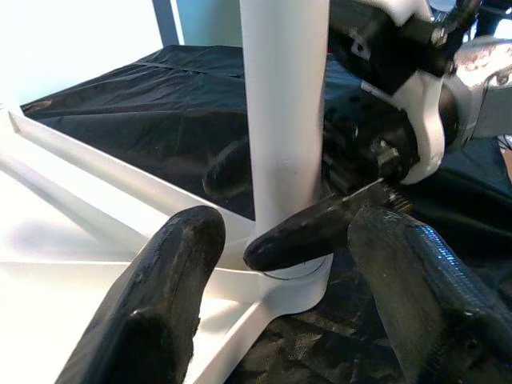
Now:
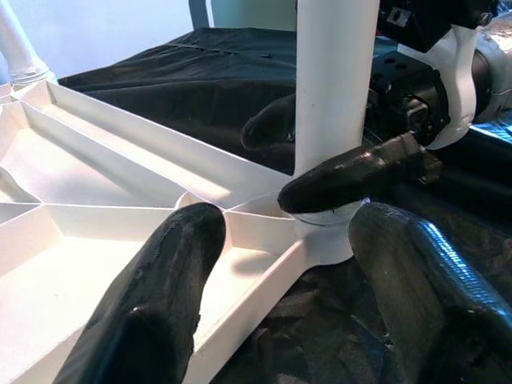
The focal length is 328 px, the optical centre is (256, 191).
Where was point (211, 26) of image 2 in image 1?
[181, 43]
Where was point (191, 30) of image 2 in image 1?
[161, 47]
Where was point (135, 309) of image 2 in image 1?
on the gripper
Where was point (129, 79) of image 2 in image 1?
[95, 103]
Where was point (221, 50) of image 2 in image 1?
[189, 70]
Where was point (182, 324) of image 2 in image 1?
on the gripper
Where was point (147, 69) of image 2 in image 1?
[115, 91]
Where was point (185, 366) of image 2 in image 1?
on the gripper
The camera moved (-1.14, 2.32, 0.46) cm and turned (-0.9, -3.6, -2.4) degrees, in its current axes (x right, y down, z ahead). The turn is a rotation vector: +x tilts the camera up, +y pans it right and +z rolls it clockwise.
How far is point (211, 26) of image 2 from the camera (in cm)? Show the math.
In image 1: (181, 43)
Lens distortion: small
With the camera's turn undone = (181, 43) rotated by (0.9, 3.6, 2.4) degrees = (208, 36)
Shift in y = 36 - 26 = 10 px
Pixels from centre = 36 - 191 = -155 px
Depth = (focal length × move down - pixels from centre × move ahead) / shift = (328 × 2.32 - (-155) × 0.46) / 10 = (760.96 - (-71.3)) / 10 = 832.26 / 10 = 83.2 cm
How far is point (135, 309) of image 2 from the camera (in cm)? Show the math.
In image 1: it moves with the camera, so can't triangulate
Estimated depth ≈ 5.8 cm
